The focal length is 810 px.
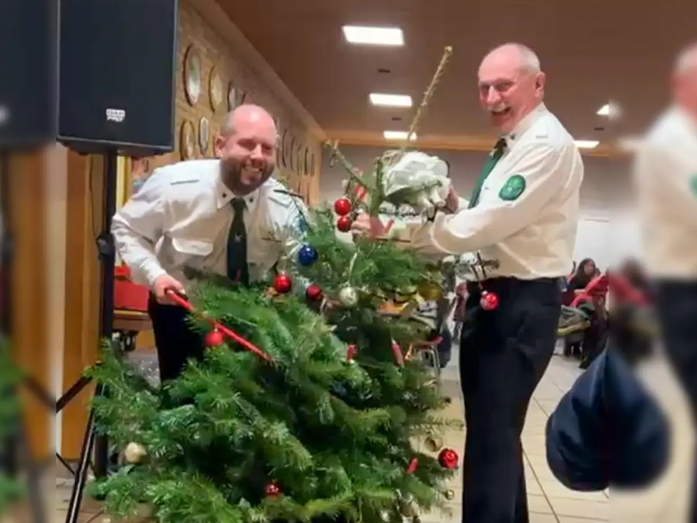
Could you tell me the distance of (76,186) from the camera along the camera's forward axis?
9.86 feet

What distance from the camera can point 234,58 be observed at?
4714 millimetres

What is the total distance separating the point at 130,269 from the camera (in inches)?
75.5

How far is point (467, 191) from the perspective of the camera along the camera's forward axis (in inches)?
97.1

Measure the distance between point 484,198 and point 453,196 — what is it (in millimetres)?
100

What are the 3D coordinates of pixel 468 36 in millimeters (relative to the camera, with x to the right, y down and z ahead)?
(663, -1244, 4503)

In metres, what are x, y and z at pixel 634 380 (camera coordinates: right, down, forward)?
(0.15, 0.06, 0.43)

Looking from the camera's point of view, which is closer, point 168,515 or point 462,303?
point 168,515

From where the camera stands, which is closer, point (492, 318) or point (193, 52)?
point (492, 318)

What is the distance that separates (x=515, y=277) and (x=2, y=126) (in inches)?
53.5

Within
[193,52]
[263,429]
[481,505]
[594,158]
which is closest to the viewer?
[594,158]

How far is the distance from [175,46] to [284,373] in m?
0.94

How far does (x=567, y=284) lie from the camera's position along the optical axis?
1925 millimetres

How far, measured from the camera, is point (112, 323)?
2185 mm

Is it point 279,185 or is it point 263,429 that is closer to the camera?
point 263,429

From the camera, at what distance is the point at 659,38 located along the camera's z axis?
44 cm

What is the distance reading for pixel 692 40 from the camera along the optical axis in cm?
42

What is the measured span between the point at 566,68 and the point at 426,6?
1764 mm

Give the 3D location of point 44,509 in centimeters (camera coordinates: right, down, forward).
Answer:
(-16, 13, 42)

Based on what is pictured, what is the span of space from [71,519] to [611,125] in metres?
1.68

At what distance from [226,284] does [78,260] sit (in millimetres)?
1503

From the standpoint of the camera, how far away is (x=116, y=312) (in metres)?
2.80

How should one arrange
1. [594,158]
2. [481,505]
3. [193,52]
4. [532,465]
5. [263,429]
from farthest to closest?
[193,52], [532,465], [481,505], [263,429], [594,158]
